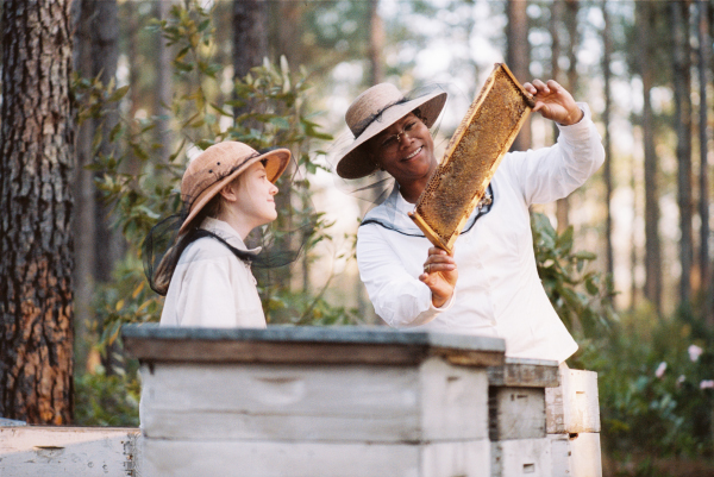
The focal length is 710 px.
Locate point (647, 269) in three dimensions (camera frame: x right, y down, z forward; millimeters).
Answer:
(7124, 758, 17344)

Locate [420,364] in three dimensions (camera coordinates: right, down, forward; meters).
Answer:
(0.14, 0.28, 1.55)

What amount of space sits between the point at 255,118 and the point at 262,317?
2435 mm

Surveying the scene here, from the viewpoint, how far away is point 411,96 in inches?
125

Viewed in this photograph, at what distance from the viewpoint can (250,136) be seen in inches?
165

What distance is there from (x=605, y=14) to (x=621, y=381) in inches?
522

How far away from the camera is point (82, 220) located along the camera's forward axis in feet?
38.7

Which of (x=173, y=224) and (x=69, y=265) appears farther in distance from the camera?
(x=69, y=265)

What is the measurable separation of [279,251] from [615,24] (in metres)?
21.9

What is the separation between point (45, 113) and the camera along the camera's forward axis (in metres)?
4.07

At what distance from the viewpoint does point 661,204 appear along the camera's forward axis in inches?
1313

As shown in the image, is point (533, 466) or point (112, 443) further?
point (112, 443)

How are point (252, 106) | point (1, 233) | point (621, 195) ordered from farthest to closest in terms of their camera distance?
point (621, 195)
point (252, 106)
point (1, 233)

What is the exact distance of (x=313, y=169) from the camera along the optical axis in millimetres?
4312

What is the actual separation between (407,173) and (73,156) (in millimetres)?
2269

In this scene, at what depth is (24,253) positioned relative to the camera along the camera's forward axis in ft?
13.0

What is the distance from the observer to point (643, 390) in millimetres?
6809

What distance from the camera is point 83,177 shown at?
11508mm

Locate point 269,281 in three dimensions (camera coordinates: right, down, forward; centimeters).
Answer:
(-33, 16, 268)

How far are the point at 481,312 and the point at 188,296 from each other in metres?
1.11

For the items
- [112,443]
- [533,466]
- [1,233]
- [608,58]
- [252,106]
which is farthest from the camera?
[608,58]

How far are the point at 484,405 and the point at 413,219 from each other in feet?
2.31
